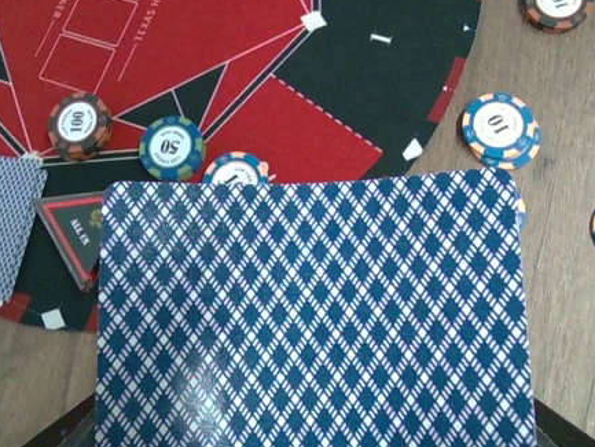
please estimate depth for the blue-diamond-backed playing card at (315, 366)
Give it in inches. Answer in JSON.
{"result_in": 2.9}

From where this photo was taken, how far away is the spot at (256, 193)? Give it in inches. Answer in JSON.
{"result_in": 3.2}

Tell me the distance from the viewpoint to the spot at (441, 193). Give it in inches. Answer in JSON.
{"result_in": 3.0}

Please tell me the depth of the spot at (309, 59) as seen from the camera. Give it in inches. Answer in JSON.
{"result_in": 13.3}

How far is the spot at (367, 220) from me, looking through this camera? Give it in inches. Answer in JSON.
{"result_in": 3.1}

Quick check: how far is the blue-diamond-backed playing card at (315, 366) from the spot at (309, 59)? Give it in inches. Answer in JSON.
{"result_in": 11.5}

Say which is nearer to the lens: the spot at (542, 140) or the spot at (444, 194). Answer in JSON.
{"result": "spot at (444, 194)"}

The spot at (441, 193) is how far from the spot at (542, 140)? Give it in inches. Answer in JSON.
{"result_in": 10.4}

